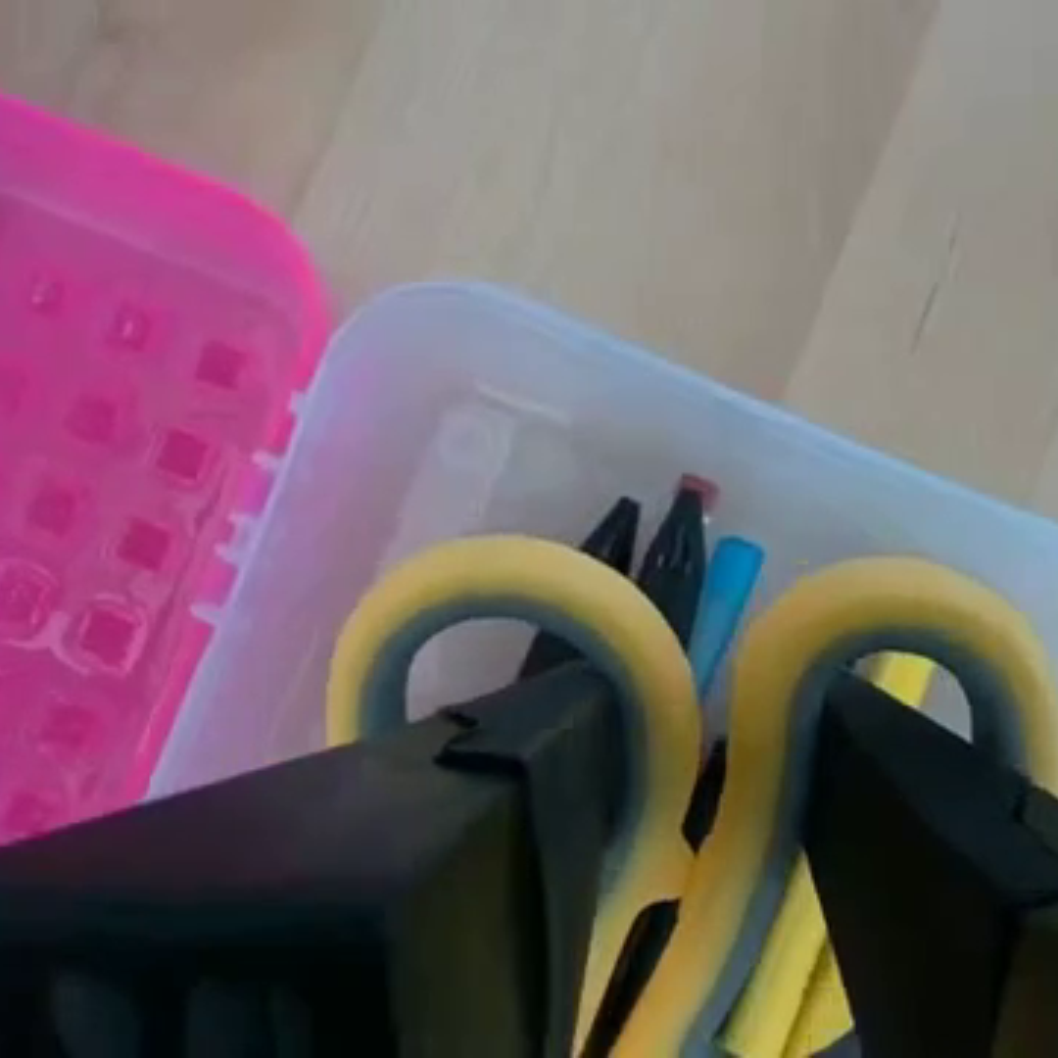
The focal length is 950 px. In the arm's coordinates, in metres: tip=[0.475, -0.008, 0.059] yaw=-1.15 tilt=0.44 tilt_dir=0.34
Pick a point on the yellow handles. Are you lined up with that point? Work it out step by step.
Yellow handles: pixel (736, 794)
Where the gripper would land: (669, 704)
Gap right in the picture: about 0.006 m
Gap up in the picture: about -0.009 m
Picture right, in the arm's axes = (cos(yaw), sin(yaw)) = (cos(-1.15), sin(-1.15)) = (0.408, -0.913)
Picture up, in the arm's axes = (-sin(yaw), cos(yaw)) = (0.913, 0.408)
Move = gap right * picture right + gap up * picture up = 0.006 * (0.408, -0.913) + (-0.009) * (0.913, 0.408) = (-0.006, -0.009) m
New position = tip + move = (0.475, -0.008) + (-0.006, -0.009) = (0.469, -0.017) m
Distance to move = sqrt((-0.006)^2 + (-0.009)^2) = 0.011 m
Lined up (within 0.02 m)? 0.011 < 0.02, so yes
